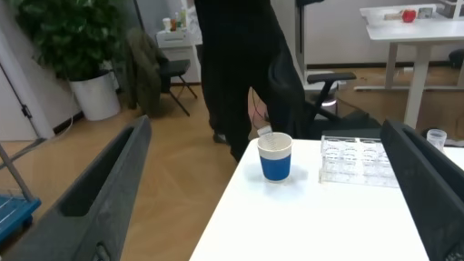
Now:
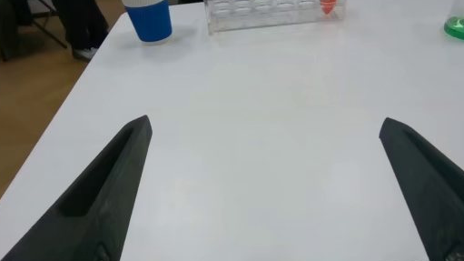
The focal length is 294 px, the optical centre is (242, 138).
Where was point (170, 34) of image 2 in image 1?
[287, 176]
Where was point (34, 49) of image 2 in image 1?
[165, 113]
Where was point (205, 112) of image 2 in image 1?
out of view
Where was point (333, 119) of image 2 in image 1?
out of view
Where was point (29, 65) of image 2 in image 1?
[159, 127]
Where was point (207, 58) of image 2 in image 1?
[314, 209]
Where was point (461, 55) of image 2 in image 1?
out of view
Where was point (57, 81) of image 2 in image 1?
[177, 144]
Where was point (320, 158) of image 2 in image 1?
out of view
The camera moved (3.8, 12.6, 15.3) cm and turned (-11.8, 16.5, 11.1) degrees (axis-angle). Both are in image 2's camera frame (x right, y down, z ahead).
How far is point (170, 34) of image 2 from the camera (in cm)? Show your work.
Match in image 1: (287, 176)
Lens distortion: small
With the camera's turn undone = (287, 176) rotated by (11.8, -16.5, -11.1) degrees = (203, 114)
Disparity in y = 114 - 34 = 80 px
Pixels from centre = 114 - 138 = -24 px
Depth = (focal length * move down - pixels from centre * move ahead) / disparity = (294 * 12.6 - (-24) * 15.3) / 80 = (3704.4 - (-367.2)) / 80 = 4071.6 / 80 = 50.9 cm
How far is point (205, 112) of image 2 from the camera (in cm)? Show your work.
Match in image 1: out of view, so can't triangulate
Depth ~ 35.4 cm
